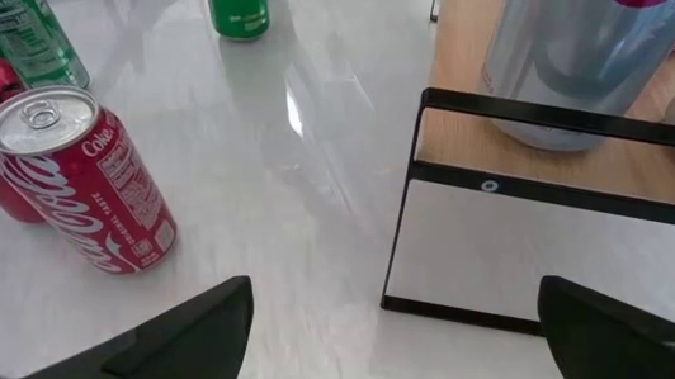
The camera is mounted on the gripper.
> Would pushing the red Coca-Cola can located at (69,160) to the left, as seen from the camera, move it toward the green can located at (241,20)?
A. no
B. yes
A. no
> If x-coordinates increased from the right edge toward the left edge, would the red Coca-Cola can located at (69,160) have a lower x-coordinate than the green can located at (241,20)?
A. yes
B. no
B. no
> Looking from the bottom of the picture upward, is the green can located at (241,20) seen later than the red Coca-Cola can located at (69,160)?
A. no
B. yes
B. yes
